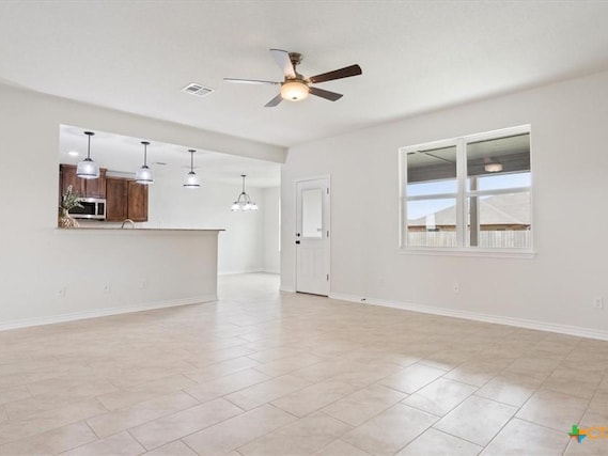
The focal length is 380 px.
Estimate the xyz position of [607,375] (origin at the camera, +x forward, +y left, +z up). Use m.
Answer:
(2.80, -2.27, -1.11)

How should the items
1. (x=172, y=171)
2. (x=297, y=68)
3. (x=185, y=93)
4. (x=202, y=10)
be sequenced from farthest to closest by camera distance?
(x=172, y=171) → (x=185, y=93) → (x=297, y=68) → (x=202, y=10)

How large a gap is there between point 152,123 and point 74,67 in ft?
5.59

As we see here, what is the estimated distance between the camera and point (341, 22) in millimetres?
3000

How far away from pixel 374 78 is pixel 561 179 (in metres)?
2.31

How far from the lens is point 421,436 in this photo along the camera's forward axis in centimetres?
199

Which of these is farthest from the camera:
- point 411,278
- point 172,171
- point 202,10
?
point 172,171

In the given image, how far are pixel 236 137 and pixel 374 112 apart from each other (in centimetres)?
251

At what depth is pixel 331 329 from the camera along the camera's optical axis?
4269mm

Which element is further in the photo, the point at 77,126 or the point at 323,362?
the point at 77,126

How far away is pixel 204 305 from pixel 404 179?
3.50 metres

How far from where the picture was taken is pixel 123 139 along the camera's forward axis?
5.87 meters

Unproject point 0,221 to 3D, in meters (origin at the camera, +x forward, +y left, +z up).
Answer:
(4.35, 3.34, 0.07)

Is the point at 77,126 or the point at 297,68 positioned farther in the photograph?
the point at 77,126

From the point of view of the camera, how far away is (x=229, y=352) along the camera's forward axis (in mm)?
3428

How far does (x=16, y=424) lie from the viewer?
2.17 metres

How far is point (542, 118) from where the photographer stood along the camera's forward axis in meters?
4.22

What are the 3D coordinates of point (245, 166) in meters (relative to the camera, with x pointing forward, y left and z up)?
(7.97, 1.20, 1.27)

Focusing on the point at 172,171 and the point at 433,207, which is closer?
the point at 433,207

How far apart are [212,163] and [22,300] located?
4.22 m

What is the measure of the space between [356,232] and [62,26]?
173 inches

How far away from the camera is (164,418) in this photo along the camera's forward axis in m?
2.22

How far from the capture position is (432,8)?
2.78 m
